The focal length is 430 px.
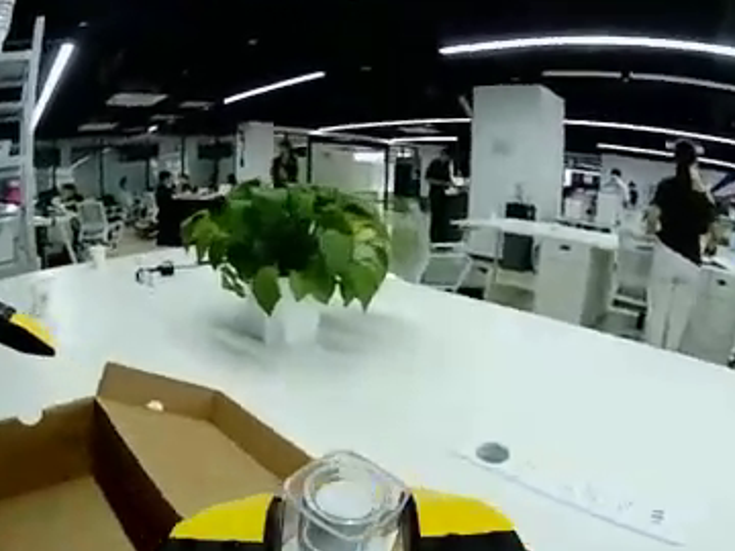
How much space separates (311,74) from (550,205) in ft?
11.458

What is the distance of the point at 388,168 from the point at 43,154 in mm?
5260

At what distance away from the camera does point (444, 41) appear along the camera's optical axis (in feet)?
13.180

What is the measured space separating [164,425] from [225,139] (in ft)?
19.974

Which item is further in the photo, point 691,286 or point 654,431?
point 691,286

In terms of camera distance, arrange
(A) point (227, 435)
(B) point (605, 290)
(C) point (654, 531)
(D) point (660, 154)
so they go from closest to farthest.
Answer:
(C) point (654, 531) < (A) point (227, 435) < (B) point (605, 290) < (D) point (660, 154)

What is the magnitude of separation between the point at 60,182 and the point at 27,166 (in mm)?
4642

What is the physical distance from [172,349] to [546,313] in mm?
2882

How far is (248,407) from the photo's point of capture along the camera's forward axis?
538mm

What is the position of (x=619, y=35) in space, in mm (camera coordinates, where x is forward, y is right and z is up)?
(2894, 2240, 2150)

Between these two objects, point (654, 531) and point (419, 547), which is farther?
point (654, 531)

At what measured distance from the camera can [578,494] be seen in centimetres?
37.2

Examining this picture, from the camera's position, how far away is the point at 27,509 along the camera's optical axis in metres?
0.274

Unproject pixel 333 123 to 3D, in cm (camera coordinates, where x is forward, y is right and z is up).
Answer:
(584.3, -45.5, 216.5)

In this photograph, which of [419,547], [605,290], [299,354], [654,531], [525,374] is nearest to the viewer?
[419,547]

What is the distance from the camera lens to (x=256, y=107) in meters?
5.761

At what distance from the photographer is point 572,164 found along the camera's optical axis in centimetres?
570.3

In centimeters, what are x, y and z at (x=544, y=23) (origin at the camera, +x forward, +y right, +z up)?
(321.0, 162.8, 231.7)

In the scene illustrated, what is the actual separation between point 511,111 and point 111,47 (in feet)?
15.957

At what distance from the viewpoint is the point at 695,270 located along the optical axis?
6.580 ft

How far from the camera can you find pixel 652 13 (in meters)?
2.430

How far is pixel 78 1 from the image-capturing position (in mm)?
2385

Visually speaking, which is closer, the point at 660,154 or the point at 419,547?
the point at 419,547
